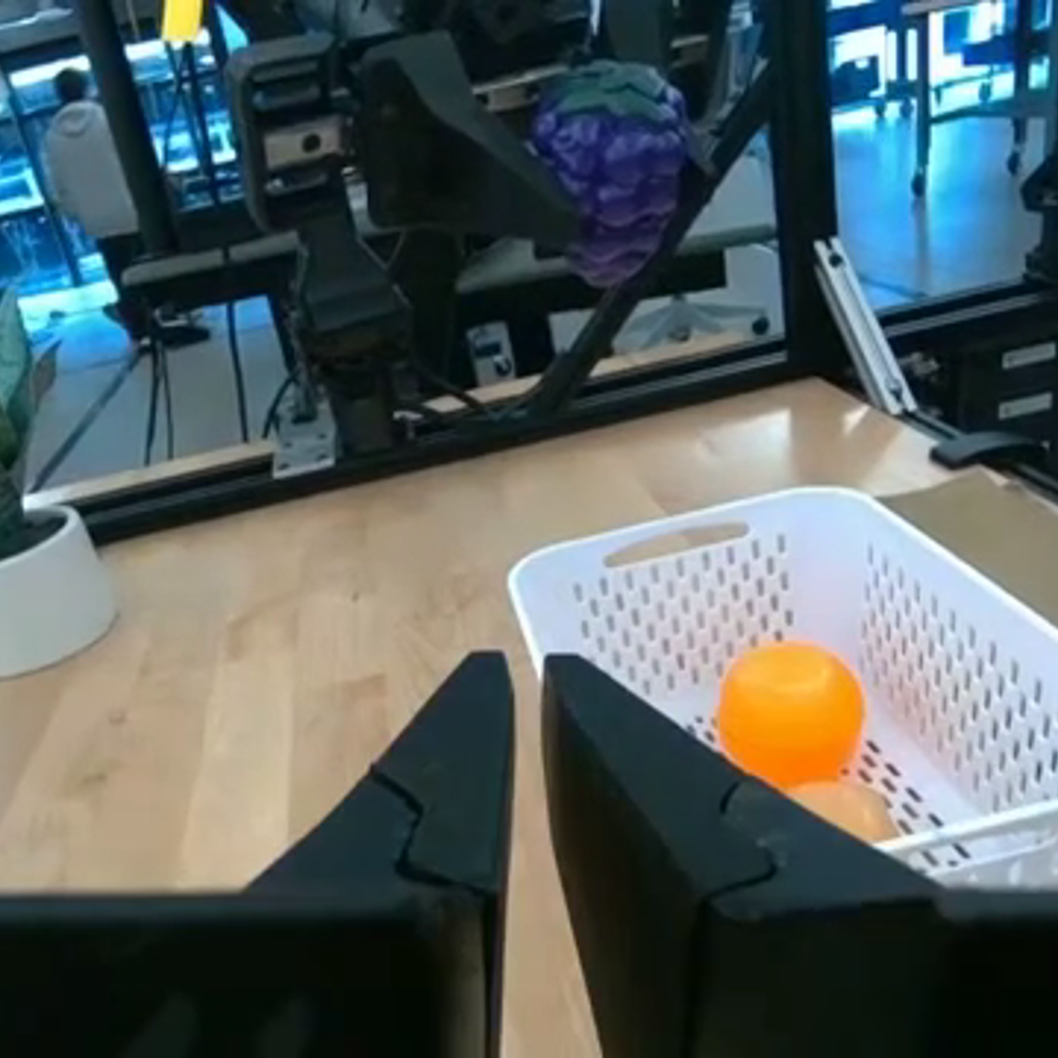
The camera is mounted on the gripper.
For a robot that picked up the grapes, which way would it carry it to reach the basket at <1027, 721>, left or right in the frame?
right
Does the grapes measure over 0.098 metres across? Answer yes or no.
no
If the basket at <1027, 721> were slid to the grapes, which way would it move in the image, down or up?
up
